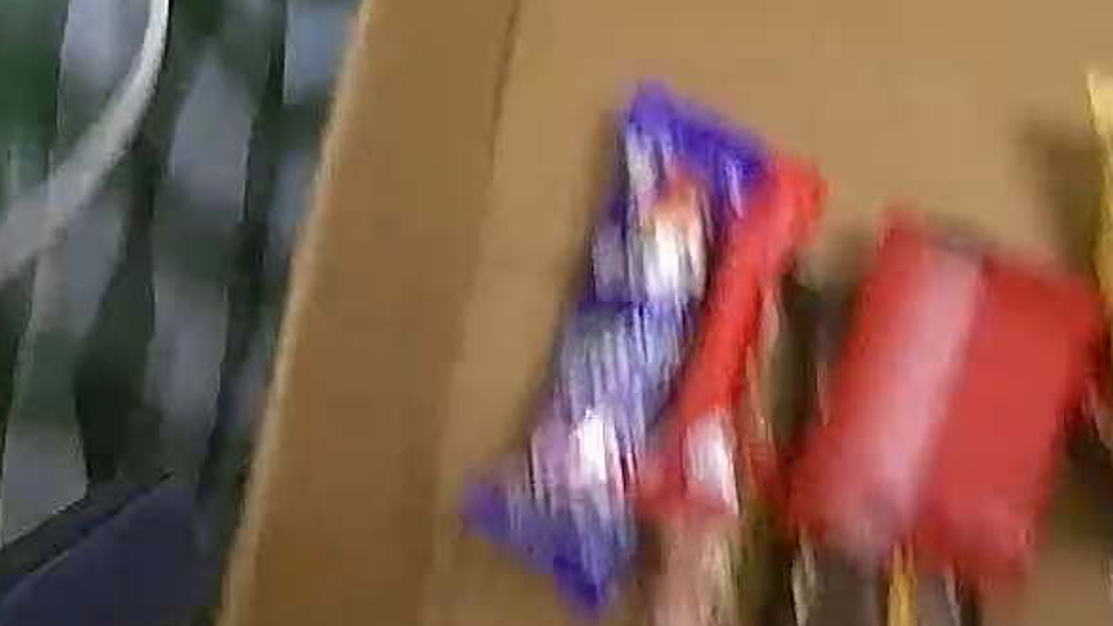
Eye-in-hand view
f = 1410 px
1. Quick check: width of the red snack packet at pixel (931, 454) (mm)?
51 mm.
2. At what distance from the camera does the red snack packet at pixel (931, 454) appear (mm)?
281 mm.
